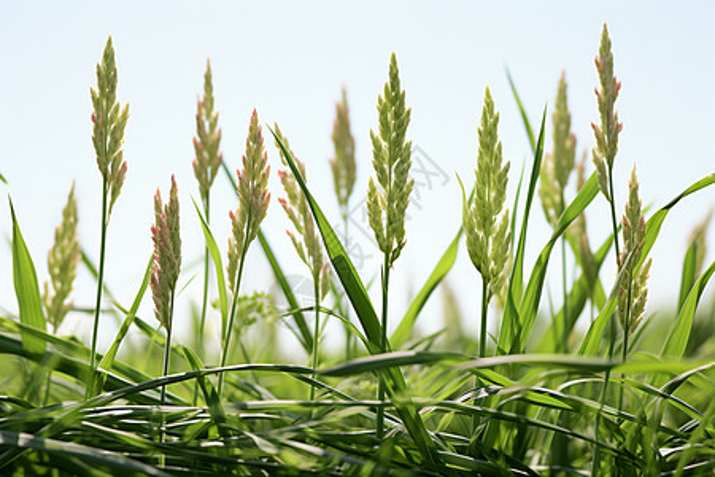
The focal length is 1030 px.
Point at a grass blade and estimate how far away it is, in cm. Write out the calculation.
Location: (517, 267)
Edges: (504, 350), (545, 108)
Apparent span = sqrt((545 - 504)^2 + (350 - 108)^2) = 245 px
True span ≈ 11.8 cm
Depth = focal length * true span / apparent span = 1030 * 11.8 / 245 = 49.6 cm
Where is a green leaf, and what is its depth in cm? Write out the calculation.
Location: (364, 315)
Edges: (269, 127), (431, 465)
Apparent span = sqrt((431 - 269)^2 + (465 - 127)^2) = 375 px
True span ≈ 15.1 cm
Depth = focal length * true span / apparent span = 1030 * 15.1 / 375 = 41.5 cm
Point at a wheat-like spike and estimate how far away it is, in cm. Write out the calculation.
Location: (391, 169)
Edges: (390, 261), (393, 53)
Apparent span = sqrt((393 - 390)^2 + (261 - 53)^2) = 208 px
True span ≈ 8.4 cm
Depth = focal length * true span / apparent span = 1030 * 8.4 / 208 = 41.6 cm
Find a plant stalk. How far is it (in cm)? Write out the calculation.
Location: (99, 293)
Edges: (88, 398), (105, 177)
Apparent span = sqrt((105 - 88)^2 + (398 - 177)^2) = 222 px
True span ≈ 9.7 cm
Depth = focal length * true span / apparent span = 1030 * 9.7 / 222 = 45.0 cm
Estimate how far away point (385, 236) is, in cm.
41.5
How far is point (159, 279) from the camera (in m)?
0.437
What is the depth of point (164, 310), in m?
0.439
